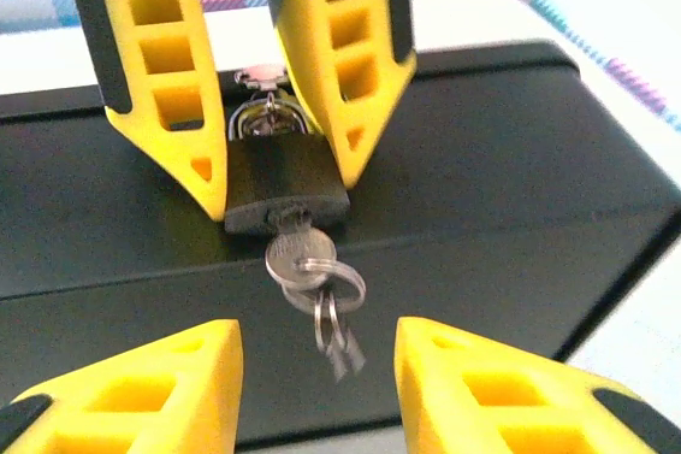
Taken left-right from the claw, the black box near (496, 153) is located 0.05 m right.
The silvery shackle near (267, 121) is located 0.07 m from the end effector's fingertips.
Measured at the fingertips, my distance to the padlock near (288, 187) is 0.04 m.
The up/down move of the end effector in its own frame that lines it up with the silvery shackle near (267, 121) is 0.02 m up.
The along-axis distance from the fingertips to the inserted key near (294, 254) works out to 0.02 m.
